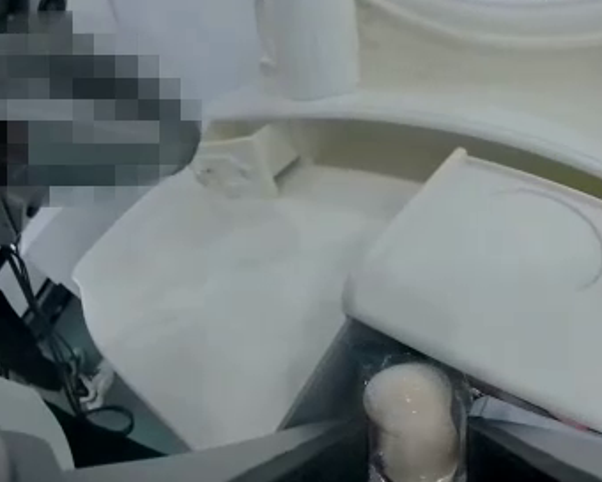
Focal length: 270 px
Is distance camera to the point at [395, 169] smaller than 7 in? no
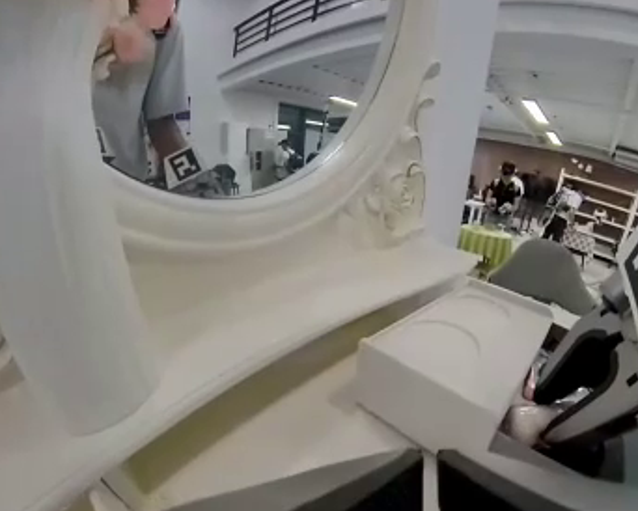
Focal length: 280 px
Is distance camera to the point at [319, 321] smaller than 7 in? no
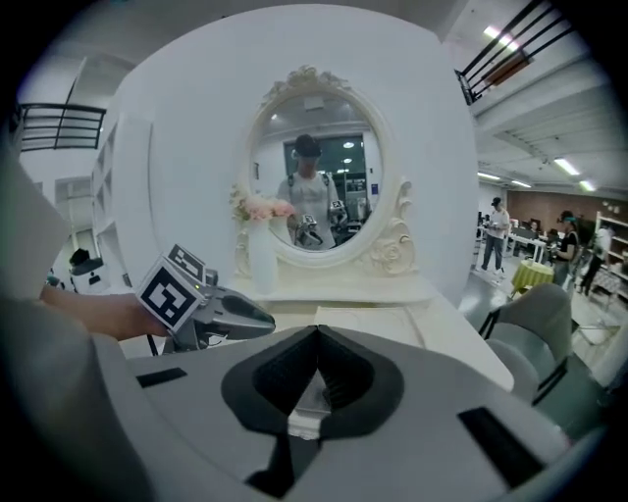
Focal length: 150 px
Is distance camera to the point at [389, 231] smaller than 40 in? yes
